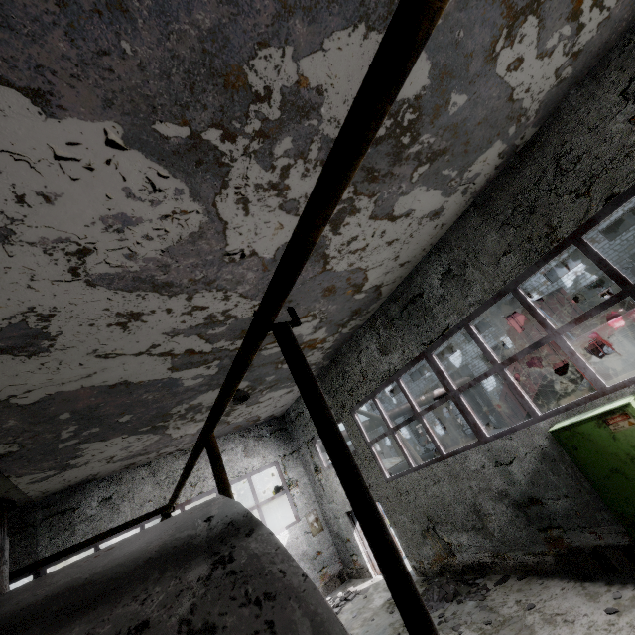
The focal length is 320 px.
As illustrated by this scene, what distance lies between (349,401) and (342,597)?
6.53 meters

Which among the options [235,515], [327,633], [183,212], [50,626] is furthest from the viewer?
[183,212]

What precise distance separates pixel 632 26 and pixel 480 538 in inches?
395

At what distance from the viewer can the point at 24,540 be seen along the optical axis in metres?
9.54

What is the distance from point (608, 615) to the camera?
484cm

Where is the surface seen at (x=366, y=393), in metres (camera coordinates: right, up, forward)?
(1.58, -2.45, 10.24)

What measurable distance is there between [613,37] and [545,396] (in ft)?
44.6

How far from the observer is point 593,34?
14.7 ft

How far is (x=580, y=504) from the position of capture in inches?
232

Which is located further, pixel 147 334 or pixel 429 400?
pixel 429 400

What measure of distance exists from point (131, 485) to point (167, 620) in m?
13.0

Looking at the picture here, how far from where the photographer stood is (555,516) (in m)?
6.27

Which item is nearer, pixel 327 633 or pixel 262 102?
pixel 327 633

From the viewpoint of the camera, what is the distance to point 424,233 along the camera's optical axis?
22.9 ft

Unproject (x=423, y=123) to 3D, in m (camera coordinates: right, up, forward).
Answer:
(1.48, 2.71, 4.43)

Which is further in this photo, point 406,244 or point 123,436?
point 123,436

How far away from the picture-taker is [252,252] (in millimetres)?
5059

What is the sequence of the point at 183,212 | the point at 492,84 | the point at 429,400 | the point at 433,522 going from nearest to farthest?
the point at 183,212 < the point at 492,84 < the point at 433,522 < the point at 429,400

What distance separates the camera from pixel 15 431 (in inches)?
247

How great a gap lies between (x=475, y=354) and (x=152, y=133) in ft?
111

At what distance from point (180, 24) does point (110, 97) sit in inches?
32.8

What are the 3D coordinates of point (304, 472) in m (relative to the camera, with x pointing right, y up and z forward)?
(-0.60, -6.93, 14.16)

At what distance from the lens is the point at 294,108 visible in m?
3.47
